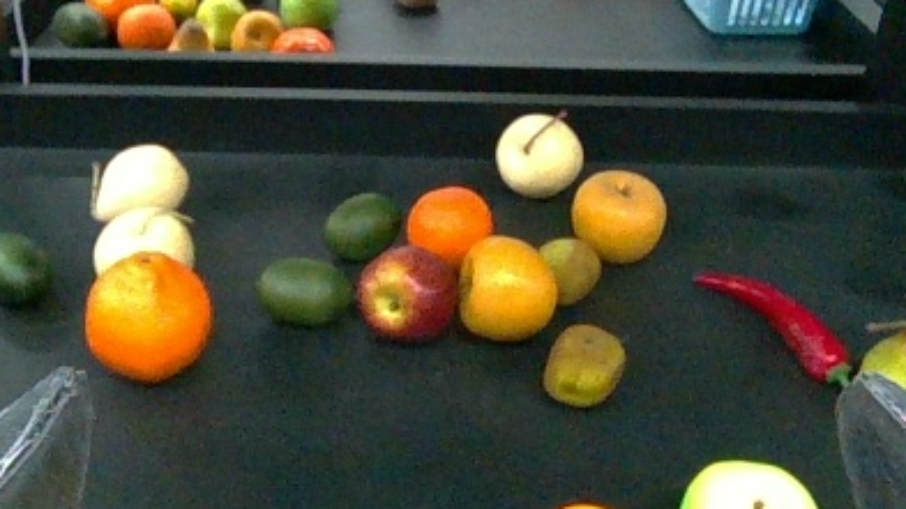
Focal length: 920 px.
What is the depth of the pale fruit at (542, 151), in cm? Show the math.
True size ~ 8.7 cm
Edge pixels: (505, 183), (571, 128)
Size in pixels = sqrt((571 - 505)**2 + (183 - 128)**2) = 86 px
Distance = focal length * true size / size in pixels = 920 * 8.7 / 86 = 93.1 cm
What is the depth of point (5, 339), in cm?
76.0
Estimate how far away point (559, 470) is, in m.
0.64
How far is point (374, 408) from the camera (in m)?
0.69
